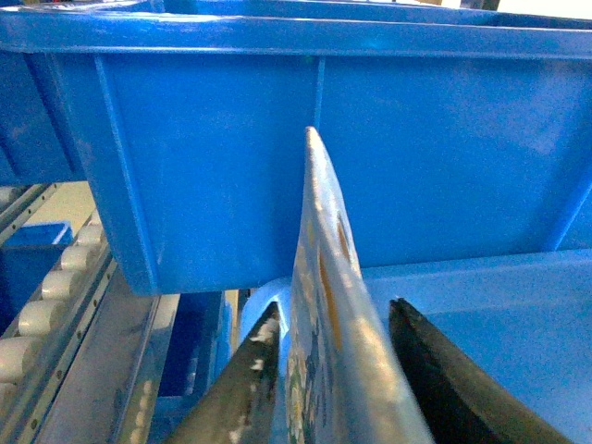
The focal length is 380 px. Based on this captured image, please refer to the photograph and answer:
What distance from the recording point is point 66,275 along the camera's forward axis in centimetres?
31.9

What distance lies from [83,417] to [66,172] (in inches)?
11.78

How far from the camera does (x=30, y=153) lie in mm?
400

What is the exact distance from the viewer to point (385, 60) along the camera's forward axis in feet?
0.600

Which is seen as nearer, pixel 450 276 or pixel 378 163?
pixel 378 163

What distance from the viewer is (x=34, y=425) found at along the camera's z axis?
229 millimetres

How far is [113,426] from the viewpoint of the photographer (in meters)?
0.236

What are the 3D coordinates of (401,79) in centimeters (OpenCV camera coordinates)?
(4.9, -7.8, 19.1)

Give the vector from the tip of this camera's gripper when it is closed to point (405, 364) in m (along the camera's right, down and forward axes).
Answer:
(0.015, 0.010, -0.010)

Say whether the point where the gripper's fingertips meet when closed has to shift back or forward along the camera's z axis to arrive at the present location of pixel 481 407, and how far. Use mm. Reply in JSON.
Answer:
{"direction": "back", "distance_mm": 37}

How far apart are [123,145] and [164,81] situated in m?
0.039

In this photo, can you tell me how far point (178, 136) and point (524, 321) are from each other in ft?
0.865

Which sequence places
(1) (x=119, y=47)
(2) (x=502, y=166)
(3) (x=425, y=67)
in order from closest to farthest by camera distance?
(1) (x=119, y=47)
(3) (x=425, y=67)
(2) (x=502, y=166)

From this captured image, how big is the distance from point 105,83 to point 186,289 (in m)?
0.134

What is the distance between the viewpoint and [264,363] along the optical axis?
7.4 centimetres

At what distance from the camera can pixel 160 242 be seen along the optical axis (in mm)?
225

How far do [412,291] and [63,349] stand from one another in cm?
24.4

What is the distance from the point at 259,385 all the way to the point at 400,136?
17.5 cm

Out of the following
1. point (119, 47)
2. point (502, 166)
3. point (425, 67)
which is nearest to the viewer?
point (119, 47)

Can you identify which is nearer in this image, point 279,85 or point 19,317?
point 279,85

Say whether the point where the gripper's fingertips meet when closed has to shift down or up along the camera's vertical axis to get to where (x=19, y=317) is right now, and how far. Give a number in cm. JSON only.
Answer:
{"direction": "down", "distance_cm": 4.2}

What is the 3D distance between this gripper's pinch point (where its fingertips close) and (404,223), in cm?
16.2

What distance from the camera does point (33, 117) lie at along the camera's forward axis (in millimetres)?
384

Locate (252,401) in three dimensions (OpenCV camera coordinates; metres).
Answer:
(-0.010, 0.030, 0.066)

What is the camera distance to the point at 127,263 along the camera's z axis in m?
0.229

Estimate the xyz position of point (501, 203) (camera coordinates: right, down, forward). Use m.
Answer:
(0.134, -0.020, 0.257)
